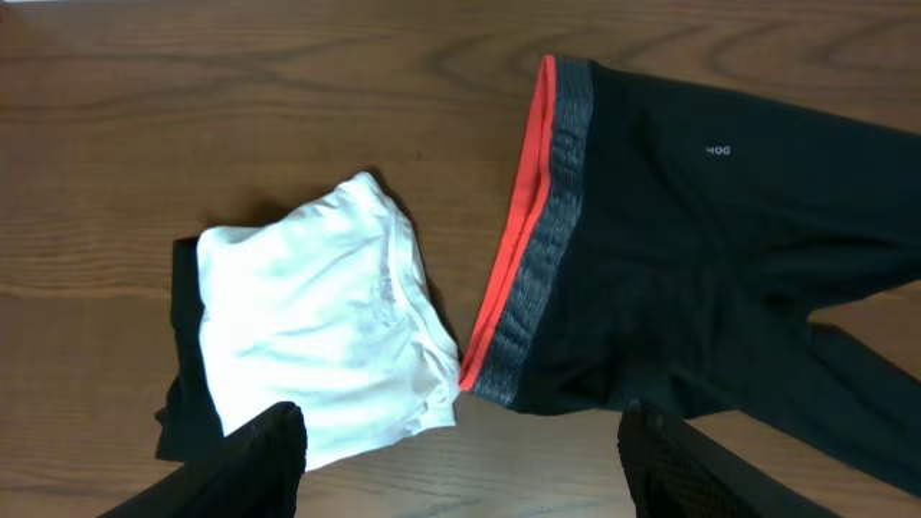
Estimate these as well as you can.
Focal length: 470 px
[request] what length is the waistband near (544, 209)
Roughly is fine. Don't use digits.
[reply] thirteen inches
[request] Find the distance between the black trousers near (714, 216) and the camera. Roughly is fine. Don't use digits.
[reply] eighteen inches
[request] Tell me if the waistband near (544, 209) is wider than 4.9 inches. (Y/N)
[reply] N
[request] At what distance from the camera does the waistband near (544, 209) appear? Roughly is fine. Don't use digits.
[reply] eighteen inches
